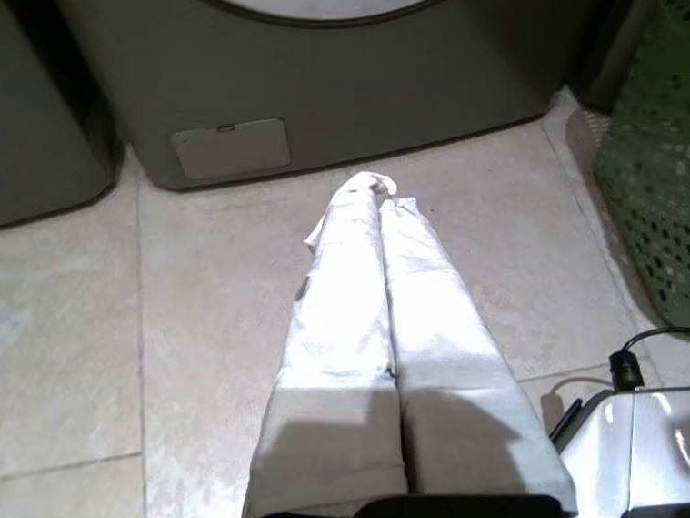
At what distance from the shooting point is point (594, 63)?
90.7cm

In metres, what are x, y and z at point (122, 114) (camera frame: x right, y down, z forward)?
(-0.286, -0.186, 0.739)

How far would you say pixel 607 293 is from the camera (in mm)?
829

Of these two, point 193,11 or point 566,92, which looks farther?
point 566,92

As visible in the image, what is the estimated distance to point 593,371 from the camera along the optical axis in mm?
780

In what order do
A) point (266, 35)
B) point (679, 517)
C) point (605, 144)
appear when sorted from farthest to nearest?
point (605, 144)
point (266, 35)
point (679, 517)

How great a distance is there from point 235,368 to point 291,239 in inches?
8.09

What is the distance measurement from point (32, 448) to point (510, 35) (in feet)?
2.661

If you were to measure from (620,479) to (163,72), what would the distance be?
62.3cm

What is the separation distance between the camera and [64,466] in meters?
0.725

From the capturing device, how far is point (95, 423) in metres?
0.749

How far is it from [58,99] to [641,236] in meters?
0.771

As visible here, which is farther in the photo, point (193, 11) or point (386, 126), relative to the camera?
point (386, 126)

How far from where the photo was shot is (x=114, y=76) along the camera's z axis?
0.672 m

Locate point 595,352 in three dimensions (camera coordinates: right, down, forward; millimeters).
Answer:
(326, 121, 791)

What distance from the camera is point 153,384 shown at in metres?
0.773

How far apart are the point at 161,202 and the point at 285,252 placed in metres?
0.215

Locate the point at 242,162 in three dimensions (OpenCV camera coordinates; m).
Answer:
(-0.152, -0.143, 0.858)

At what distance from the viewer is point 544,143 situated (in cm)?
95.0

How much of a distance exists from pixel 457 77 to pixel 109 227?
555 millimetres

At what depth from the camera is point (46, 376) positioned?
77.8 centimetres

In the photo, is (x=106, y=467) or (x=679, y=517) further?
(x=106, y=467)

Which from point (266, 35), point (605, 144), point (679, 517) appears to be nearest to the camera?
point (679, 517)
